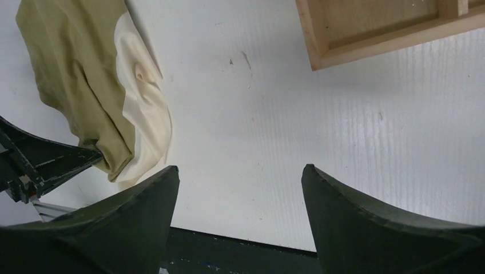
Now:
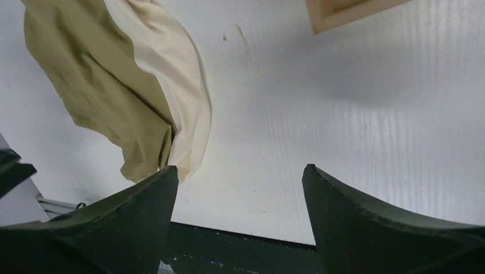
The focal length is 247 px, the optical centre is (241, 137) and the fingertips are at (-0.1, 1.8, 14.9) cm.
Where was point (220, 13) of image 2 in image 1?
[228, 41]
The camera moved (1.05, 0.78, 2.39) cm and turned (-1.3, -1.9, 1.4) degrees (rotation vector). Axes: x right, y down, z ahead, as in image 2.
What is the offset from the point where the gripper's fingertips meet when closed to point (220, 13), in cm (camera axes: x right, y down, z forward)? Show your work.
Match in image 1: (228, 41)
Lens distortion: small
With the camera's turn undone = (228, 41) rotated by (1.3, 1.9, -1.4) degrees = (234, 35)
Shift in y = 35 − 13 = 22 px
Pixels from centre = 35 − 137 = -102 px
Depth = (focal length × move down − pixels from centre × move ahead) / shift = (247 × 0.78 − (-102) × 2.39) / 22 = (192.66 − (-243.78)) / 22 = 436.44 / 22 = 19.8 cm
Right of the camera = (x − centre x) × depth / focal length = (220 − 241) × 19.8 / 247 = -1.7 cm
Down from the camera = (y − centre y) × depth / focal length = (13 − 137) × 19.8 / 247 = -9.9 cm
From the fingertips = (right, down, depth) − fingertips = (-1.7, -9.9, 19.8) − (-0.1, 1.8, 14.9) = (-1.6, -11.7, 4.9) cm
Is that point where the fingertips would close? no
